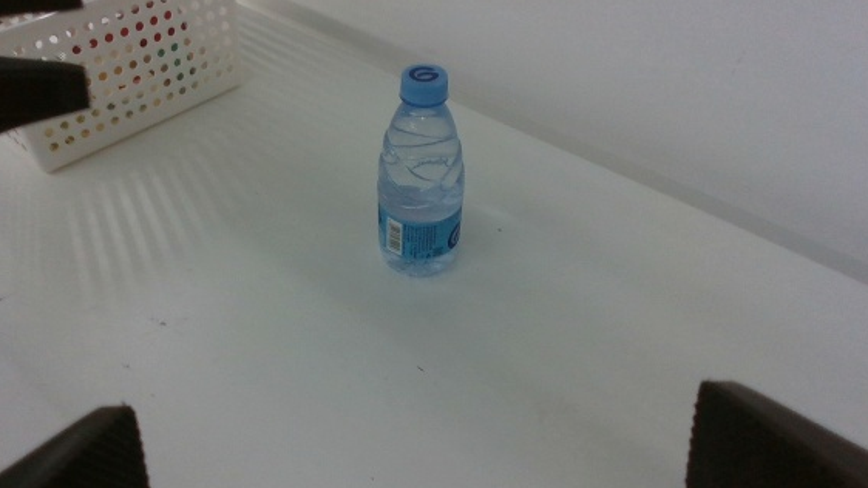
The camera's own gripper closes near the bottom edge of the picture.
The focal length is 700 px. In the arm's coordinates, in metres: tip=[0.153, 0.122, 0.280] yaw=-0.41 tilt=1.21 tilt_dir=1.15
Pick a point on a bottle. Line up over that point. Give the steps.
Bottle: pixel (420, 173)
Going straight down, the gripper lands: below the picture
Error right in the picture ≈ 0.020 m
Error up in the picture ≈ 0.363 m
Picture right, in the arm's axes = (cos(yaw), sin(yaw)) = (cos(-0.41), sin(-0.41)) = (0.917, -0.399)
Picture up, in the arm's axes = (-sin(yaw), cos(yaw)) = (0.399, 0.917)
Move = error right × picture right + error up × picture up = 0.020 × (0.917, -0.399) + 0.363 × (0.399, 0.917) = (0.163, 0.325) m
Target = tip + move = (0.153, 0.122) + (0.163, 0.325) = (0.316, 0.447) m
Distance to move = √(0.163² + 0.325²) = 0.364 m
Lined up to begin with (within 0.02 m)? 0.364 ≥ 0.02, so no
